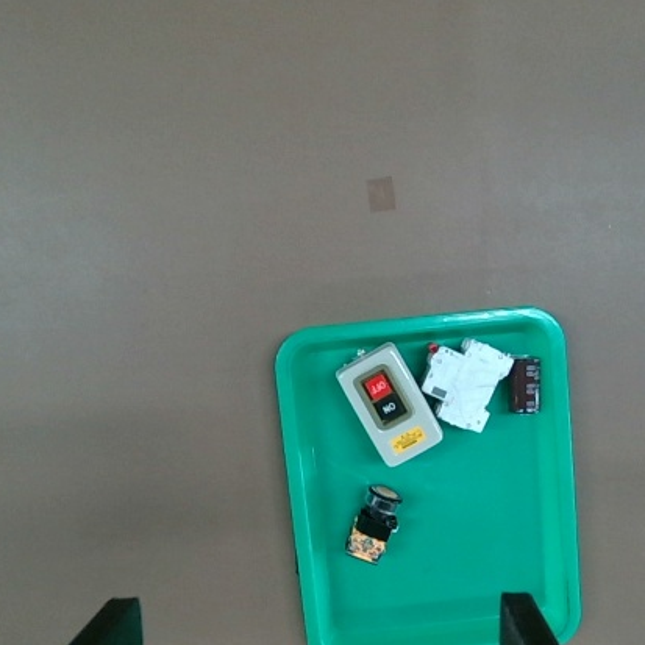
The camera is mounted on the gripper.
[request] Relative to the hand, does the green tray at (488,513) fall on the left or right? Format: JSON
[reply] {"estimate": "right"}
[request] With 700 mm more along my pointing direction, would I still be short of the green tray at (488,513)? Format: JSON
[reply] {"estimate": false}
